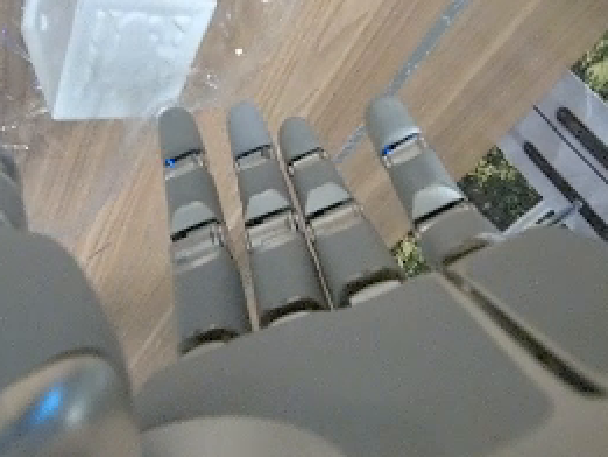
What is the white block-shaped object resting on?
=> The wood-grain surface
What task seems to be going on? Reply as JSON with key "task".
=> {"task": "unclear; an open robot hand is held over a table, perhaps reaching for a white block-shaped object"}
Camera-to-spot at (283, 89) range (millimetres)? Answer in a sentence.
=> In camera coordinates, the spot at (283, 89) has a depth of 335 millimeters.
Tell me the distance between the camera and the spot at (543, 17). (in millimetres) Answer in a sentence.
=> In camera coordinates, the spot at (543, 17) has a depth of 461 millimeters.
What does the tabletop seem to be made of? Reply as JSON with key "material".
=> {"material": "wood or wood-look laminate"}
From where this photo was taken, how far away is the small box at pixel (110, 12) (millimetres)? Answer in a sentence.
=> The image puts the small box at pixel (110, 12) at a depth of 163 millimeters.
